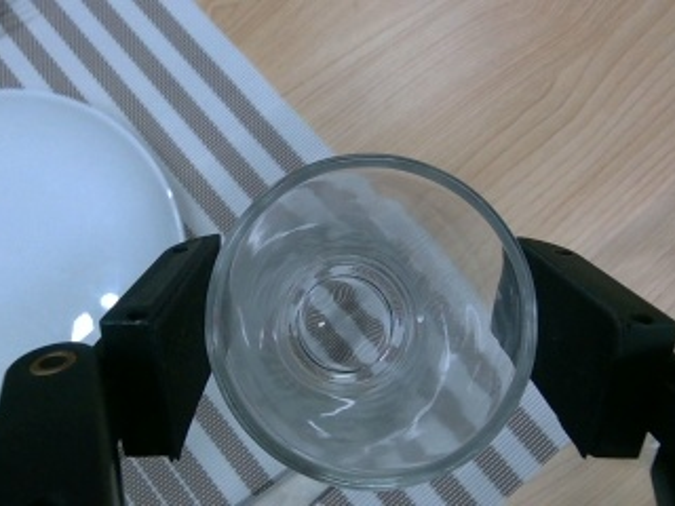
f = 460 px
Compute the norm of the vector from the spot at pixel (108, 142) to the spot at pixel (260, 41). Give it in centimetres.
10 centimetres
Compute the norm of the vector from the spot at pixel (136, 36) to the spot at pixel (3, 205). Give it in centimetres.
12 centimetres
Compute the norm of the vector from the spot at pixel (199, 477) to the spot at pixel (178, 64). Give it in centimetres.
22 centimetres
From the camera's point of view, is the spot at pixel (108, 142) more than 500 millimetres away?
no
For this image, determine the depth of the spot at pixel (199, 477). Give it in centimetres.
22 centimetres
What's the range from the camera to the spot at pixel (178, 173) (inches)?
10 inches
